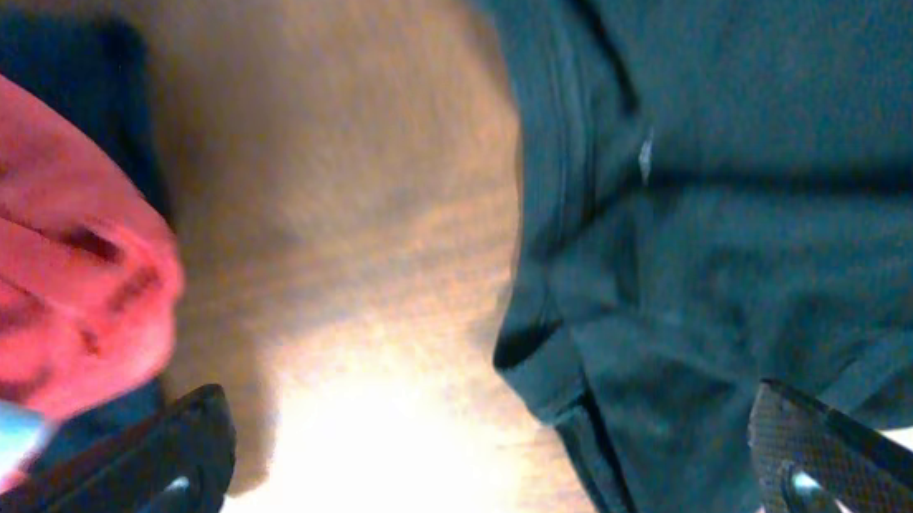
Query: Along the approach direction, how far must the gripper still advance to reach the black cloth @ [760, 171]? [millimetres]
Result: 97 millimetres
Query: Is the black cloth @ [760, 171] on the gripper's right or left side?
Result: right
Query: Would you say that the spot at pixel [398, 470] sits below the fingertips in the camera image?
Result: yes
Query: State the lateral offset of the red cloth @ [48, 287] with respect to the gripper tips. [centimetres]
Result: 13.9 centimetres left
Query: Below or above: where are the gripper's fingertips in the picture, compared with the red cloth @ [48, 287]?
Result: below
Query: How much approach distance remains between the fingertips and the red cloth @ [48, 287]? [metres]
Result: 0.069 metres
